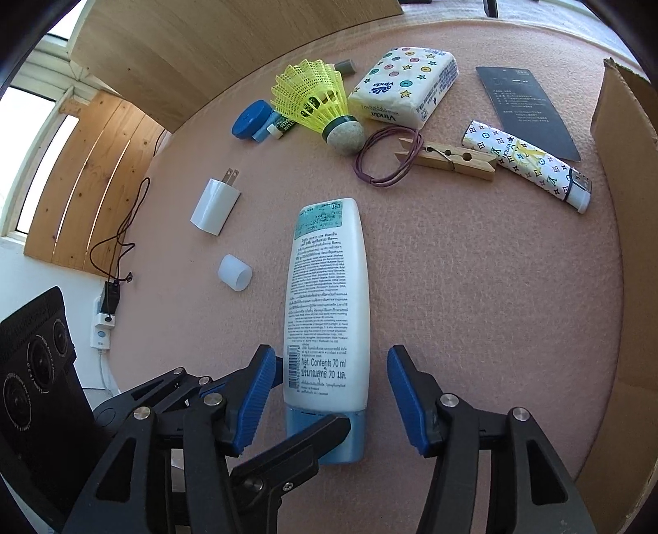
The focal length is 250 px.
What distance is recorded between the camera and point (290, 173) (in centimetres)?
18.6

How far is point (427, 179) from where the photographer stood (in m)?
0.13

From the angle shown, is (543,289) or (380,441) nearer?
(543,289)

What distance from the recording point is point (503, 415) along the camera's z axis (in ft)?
0.22

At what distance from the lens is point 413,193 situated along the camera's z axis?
13.3 cm

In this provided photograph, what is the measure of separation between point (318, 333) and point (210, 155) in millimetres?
291

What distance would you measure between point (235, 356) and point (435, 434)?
6.16 inches

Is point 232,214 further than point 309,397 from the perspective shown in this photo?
Yes

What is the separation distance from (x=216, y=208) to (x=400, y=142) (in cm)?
16.0

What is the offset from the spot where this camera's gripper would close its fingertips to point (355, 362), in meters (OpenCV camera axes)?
(0.011, -0.001, -0.016)

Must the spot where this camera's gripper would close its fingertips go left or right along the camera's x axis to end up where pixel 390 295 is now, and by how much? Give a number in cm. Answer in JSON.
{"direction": "right", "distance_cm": 3.0}

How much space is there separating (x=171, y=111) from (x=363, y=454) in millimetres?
647

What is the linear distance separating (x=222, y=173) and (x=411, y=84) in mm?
213

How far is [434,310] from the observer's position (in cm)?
11.7

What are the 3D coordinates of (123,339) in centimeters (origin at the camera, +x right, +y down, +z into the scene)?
(-38.1, 10.0, 34.8)

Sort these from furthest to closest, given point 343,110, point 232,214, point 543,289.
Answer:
point 232,214 > point 343,110 > point 543,289

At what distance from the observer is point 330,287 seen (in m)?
0.12

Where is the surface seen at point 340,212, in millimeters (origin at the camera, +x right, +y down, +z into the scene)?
(6, -40, 133)

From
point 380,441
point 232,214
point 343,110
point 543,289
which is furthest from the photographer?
point 232,214

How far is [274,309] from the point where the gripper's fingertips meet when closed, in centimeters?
5.8

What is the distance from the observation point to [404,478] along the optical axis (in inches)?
4.11

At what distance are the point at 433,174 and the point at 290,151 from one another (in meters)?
0.12

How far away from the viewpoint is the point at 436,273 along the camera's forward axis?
12.0cm

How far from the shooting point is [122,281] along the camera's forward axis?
39.8 cm

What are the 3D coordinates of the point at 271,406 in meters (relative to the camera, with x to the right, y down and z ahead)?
(-0.040, 0.082, 0.156)

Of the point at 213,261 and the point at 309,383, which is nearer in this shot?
the point at 309,383

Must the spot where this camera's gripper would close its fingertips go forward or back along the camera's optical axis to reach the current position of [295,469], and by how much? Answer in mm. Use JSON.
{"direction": "back", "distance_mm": 56}
